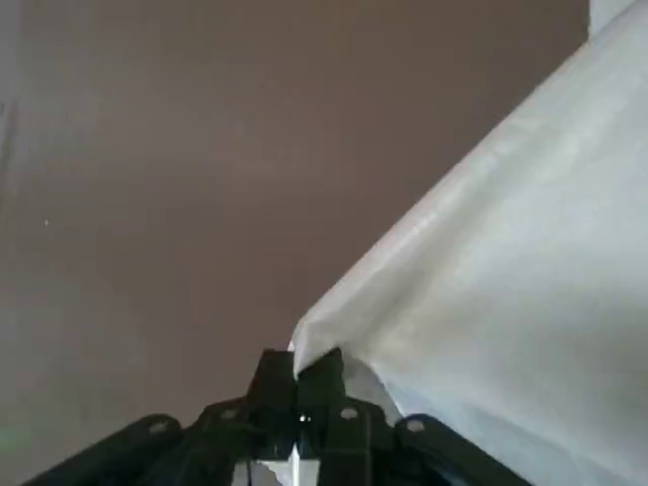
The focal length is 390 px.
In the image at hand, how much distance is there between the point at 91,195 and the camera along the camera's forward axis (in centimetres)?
43.2

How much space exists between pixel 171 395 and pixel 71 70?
0.466 metres

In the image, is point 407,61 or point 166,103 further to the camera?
point 166,103

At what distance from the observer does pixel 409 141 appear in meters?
0.197

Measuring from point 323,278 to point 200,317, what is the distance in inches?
4.71

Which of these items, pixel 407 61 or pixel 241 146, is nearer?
pixel 407 61

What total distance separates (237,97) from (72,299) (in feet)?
1.038

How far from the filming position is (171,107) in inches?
13.63

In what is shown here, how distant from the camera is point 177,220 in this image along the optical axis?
32.3 centimetres

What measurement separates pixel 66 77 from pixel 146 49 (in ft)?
0.728

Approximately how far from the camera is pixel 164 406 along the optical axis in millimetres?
314

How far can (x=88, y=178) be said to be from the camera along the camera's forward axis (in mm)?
442

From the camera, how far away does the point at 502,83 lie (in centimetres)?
17.3

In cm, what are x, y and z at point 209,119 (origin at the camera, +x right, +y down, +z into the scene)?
(-9.3, -10.1, 30.9)

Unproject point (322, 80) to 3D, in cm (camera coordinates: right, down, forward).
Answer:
(-0.3, -10.2, 23.8)

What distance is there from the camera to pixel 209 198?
29.8 centimetres

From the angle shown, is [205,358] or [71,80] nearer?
[205,358]
